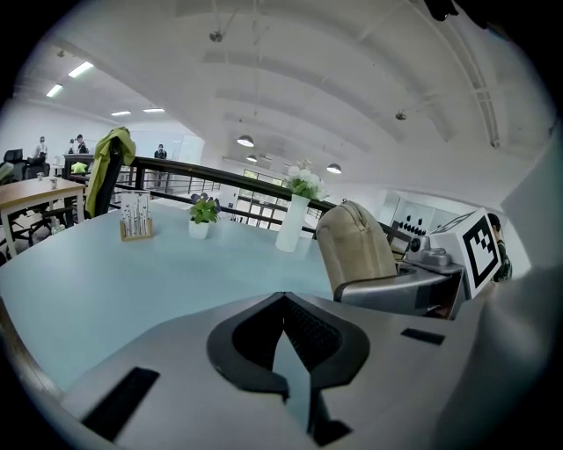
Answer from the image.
If you stretched a string from the point at (383, 126) straight to the point at (292, 256), how long would it be? In meters, please. 4.10
how far is it the point at (210, 172) to the point at (330, 149)
In meters, please. 4.76
What's the z-distance of the point at (330, 149) from the camera? In meters, please. 4.18
is the camera less than 0.9 m away from the point at (210, 172) Yes.
From where the camera is, is the point at (376, 167) the more distant one compared to the point at (211, 112)? Yes.
Could you figure out which of the point at (292, 256) and the point at (383, 126) is farther away? point at (383, 126)
Tell me how far into the scene the point at (326, 132) sits, measured from the camera. In meters, please. 3.44
Distance, the point at (376, 167) to the point at (211, 112)? In meters, please. 5.51
